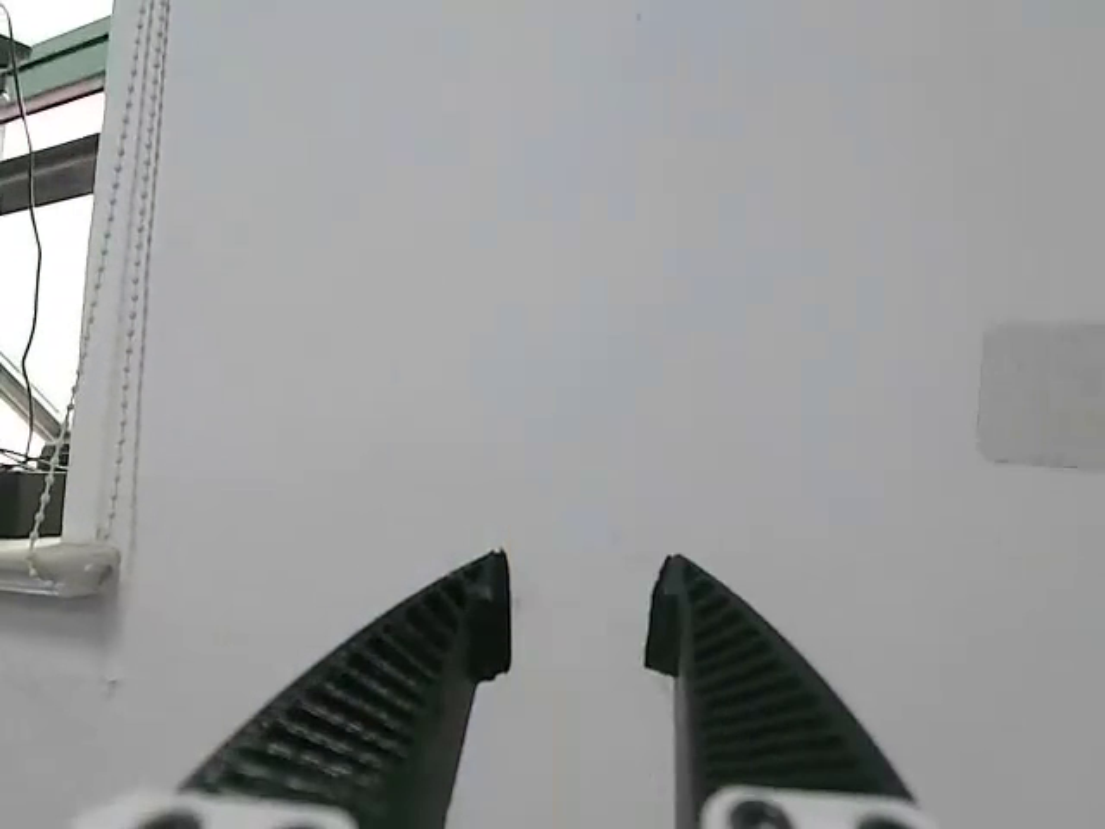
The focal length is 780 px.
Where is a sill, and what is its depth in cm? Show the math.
Pixel: (63, 569)
Endpoints: (56, 597), (61, 539)
Apparent size = sqrt((61 - 56)^2 + (597 - 539)^2) = 58 px
Real size: about 3.9 cm
Depth = focal length * real size / apparent size = 780 * 3.9 / 58 = 52.4 cm
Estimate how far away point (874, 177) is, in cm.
33.8
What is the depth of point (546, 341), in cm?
39.8
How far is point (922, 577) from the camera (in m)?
0.321
